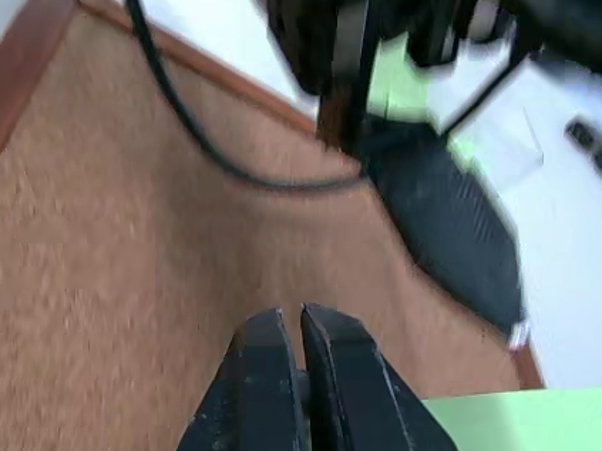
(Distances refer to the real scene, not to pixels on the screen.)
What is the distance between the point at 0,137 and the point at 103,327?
0.232ft

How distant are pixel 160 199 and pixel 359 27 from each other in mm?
98

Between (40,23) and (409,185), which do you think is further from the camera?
(40,23)

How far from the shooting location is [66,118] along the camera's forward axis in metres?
0.193

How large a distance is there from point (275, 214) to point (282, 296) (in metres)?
0.041

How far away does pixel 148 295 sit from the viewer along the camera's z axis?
0.170m

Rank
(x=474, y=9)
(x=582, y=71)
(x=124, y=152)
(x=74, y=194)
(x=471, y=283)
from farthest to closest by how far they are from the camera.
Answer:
1. (x=124, y=152)
2. (x=74, y=194)
3. (x=474, y=9)
4. (x=471, y=283)
5. (x=582, y=71)

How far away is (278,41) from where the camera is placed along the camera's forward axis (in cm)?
15.7

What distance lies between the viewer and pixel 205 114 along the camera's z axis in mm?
247

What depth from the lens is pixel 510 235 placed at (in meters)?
0.128

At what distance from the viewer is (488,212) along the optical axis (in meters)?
0.130

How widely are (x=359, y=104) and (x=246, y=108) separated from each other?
0.451 feet

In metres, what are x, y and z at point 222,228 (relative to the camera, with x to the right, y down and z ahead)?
(-0.029, 0.001, 0.210)

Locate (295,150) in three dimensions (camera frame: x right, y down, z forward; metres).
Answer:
(-0.003, -0.036, 0.275)

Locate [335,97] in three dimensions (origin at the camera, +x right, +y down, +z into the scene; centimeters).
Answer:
(0.8, -3.2, 14.5)

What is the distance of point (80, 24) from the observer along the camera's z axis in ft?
0.749

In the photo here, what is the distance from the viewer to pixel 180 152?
22.1 centimetres

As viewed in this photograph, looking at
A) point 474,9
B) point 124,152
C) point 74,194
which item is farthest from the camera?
point 124,152

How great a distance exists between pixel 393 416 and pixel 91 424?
0.097m

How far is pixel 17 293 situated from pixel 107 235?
3.7 centimetres

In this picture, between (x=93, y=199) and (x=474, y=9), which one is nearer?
(x=474, y=9)

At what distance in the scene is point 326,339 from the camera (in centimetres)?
8.2
